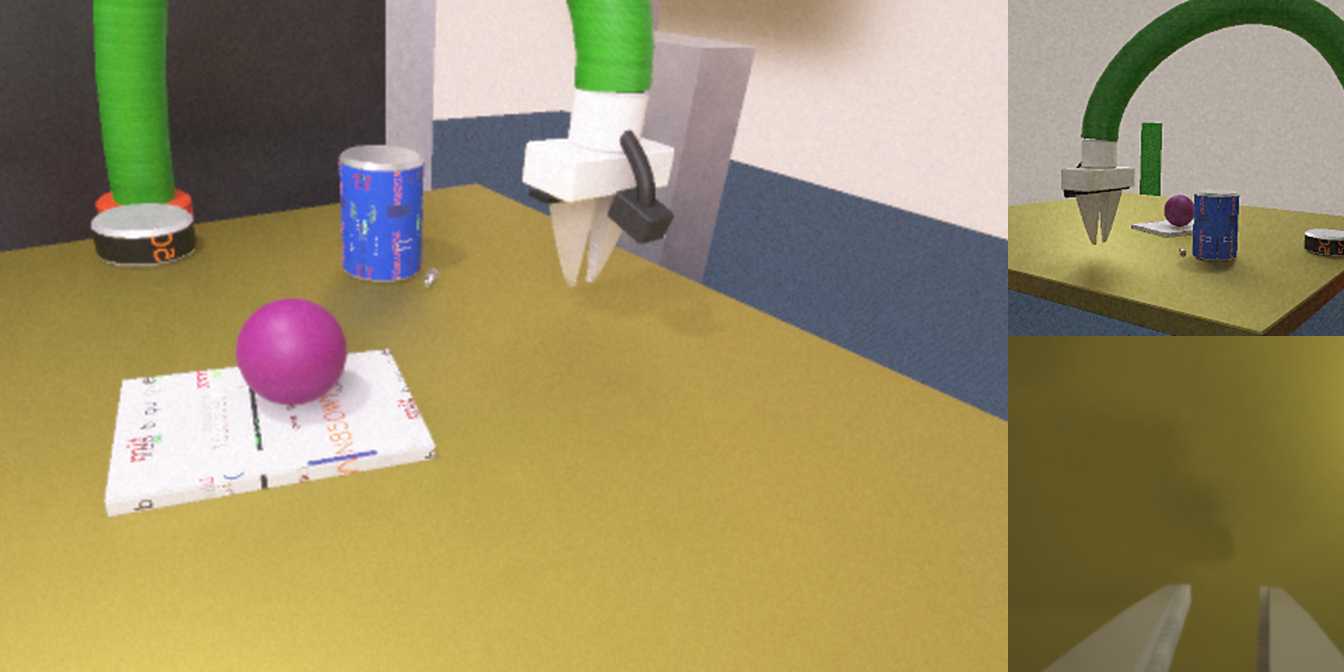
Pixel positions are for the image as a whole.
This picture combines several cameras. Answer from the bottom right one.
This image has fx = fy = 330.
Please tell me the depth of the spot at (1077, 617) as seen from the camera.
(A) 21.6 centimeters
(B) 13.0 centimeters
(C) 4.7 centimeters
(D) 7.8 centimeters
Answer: B
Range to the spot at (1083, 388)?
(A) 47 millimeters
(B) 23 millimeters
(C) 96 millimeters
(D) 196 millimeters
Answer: C
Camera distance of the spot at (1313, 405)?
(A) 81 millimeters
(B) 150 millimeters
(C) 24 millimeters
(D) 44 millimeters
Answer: A
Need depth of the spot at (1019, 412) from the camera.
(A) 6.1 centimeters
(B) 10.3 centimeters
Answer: B
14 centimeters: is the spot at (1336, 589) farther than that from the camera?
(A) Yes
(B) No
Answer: B
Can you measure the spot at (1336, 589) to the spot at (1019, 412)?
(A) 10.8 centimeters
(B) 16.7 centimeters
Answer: A
